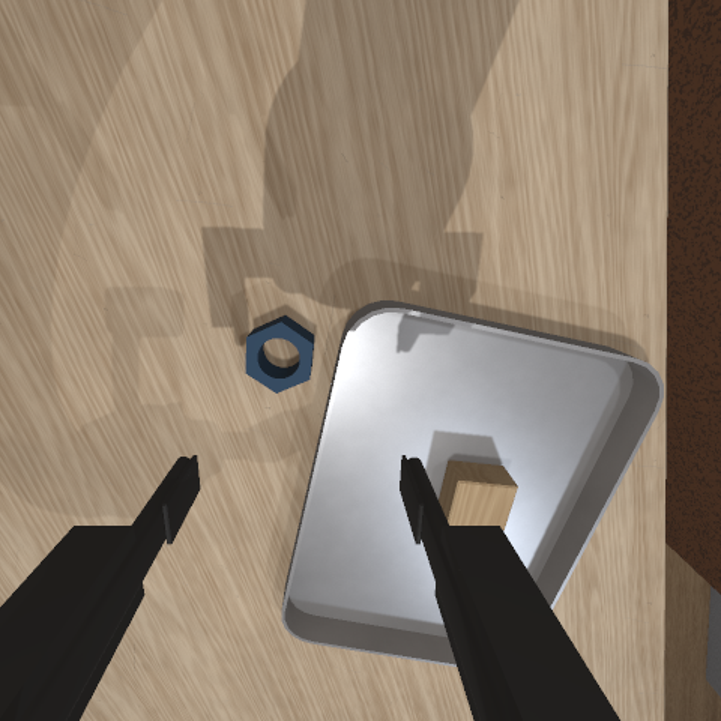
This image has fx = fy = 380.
[INFO] fingers-to-nut at (x=271, y=370) vertical offset, gripper frame: up: 1.4 cm
[INFO] left or right from the jaws to the nut at (x=271, y=370): left
[INFO] distance from fingertips to the block at (x=476, y=494): 14.4 cm
[INFO] point (x=484, y=134) lateral displacement relative to the gripper: right: 9.5 cm
[INFO] forward gap from the fingertips along the gripper's axis to the tray at (x=440, y=418): 9.7 cm
[INFO] the tray at (x=440, y=418) left/right of gripper: right
[INFO] required vertical gripper shift to point (x=484, y=134), wrist frame: up: 14.4 cm
